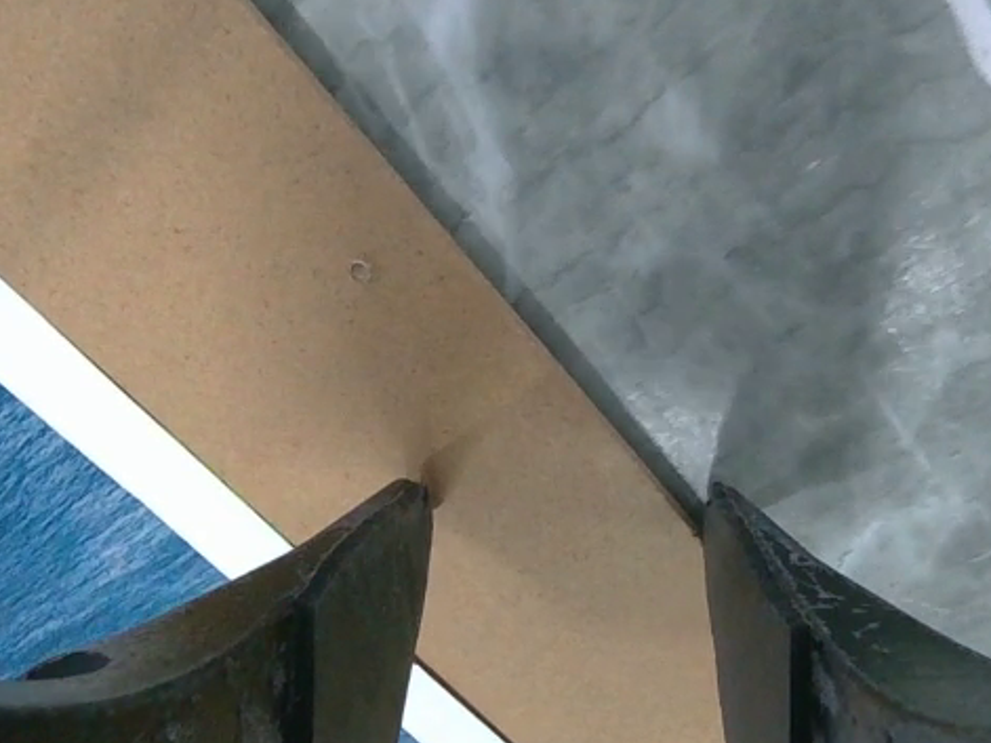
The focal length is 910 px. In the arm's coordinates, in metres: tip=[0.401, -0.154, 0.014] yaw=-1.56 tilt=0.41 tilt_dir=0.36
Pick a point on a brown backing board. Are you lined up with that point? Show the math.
Brown backing board: at (9, 28)
Going straight down, the gripper lands at: (565, 491)
Error right in the picture ≈ -0.076 m
Error up in the picture ≈ 0.071 m
Picture right, in the arm's axes = (cos(yaw), sin(yaw)) = (cos(-1.56), sin(-1.56)) = (0.011, -1.000)
Picture up, in the arm's axes = (-sin(yaw), cos(yaw)) = (1.000, 0.011)
Move = error right × picture right + error up × picture up = -0.076 × (0.011, -1.000) + 0.071 × (1.000, 0.011) = (0.070, 0.077) m
Goal = tip + move = (0.401, -0.154) + (0.070, 0.077) = (0.471, -0.077) m
Length of the move = √(0.070² + 0.077²) = 0.104 m
Lined up (within 0.02 m)? 0.104 ≥ 0.02, so no
